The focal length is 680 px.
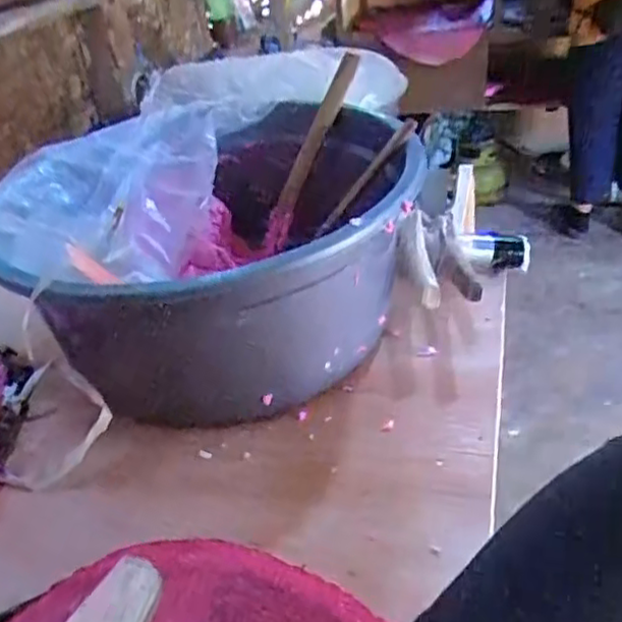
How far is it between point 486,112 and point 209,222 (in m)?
2.10

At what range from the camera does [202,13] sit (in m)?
2.03

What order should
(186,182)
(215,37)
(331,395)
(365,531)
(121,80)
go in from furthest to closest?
1. (215,37)
2. (121,80)
3. (186,182)
4. (331,395)
5. (365,531)

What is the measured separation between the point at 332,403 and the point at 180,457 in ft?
0.45

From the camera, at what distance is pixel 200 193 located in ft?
2.37

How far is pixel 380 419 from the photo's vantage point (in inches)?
23.07

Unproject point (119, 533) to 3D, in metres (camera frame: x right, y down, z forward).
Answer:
(-0.146, 0.171, 0.525)

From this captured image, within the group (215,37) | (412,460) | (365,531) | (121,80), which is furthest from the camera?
(215,37)

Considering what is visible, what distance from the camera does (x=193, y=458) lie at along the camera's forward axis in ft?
1.89

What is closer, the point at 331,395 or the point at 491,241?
the point at 331,395

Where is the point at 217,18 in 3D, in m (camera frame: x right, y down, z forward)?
(-0.288, -0.899, 2.085)

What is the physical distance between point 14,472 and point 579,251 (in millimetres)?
2133

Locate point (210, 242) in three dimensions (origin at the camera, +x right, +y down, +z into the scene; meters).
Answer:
(-0.108, -0.073, 0.728)

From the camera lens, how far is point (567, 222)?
2386mm

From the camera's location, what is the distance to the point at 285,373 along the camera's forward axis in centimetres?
59.1

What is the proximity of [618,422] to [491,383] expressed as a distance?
1.37 m

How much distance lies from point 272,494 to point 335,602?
0.12m

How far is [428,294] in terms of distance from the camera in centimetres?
61.3

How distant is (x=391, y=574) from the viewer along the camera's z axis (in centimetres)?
45.8

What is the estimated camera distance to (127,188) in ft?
2.38

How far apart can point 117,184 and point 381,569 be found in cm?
47.8

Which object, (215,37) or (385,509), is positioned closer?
(385,509)

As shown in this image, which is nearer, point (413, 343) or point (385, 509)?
point (385, 509)
